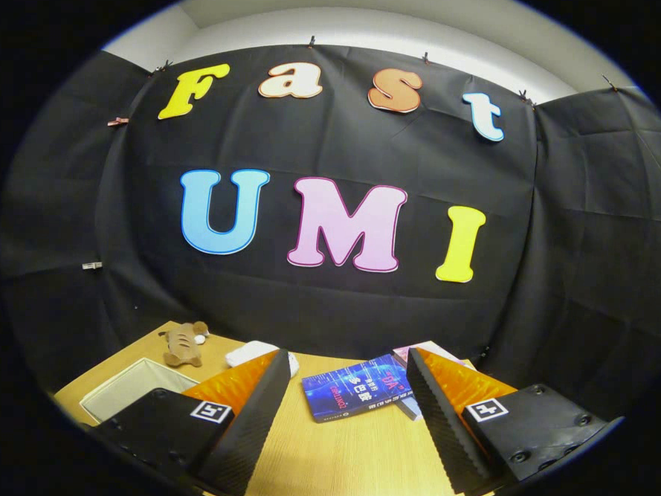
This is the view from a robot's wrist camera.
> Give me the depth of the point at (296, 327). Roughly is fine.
roughly 800 millimeters
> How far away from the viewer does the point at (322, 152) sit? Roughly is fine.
roughly 720 millimeters
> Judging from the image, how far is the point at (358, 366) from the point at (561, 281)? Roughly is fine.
roughly 801 millimeters
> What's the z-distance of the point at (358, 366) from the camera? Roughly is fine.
roughly 575 millimeters
